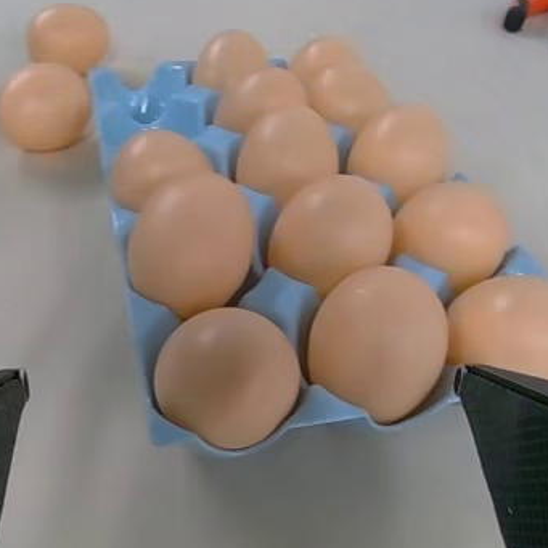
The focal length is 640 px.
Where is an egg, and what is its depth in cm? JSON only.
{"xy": [225, 378], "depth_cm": 17.0}
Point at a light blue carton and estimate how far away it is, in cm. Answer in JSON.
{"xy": [175, 105], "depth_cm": 29.0}
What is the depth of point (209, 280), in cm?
20.0
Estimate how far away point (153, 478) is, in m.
0.191
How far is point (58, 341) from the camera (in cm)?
22.9
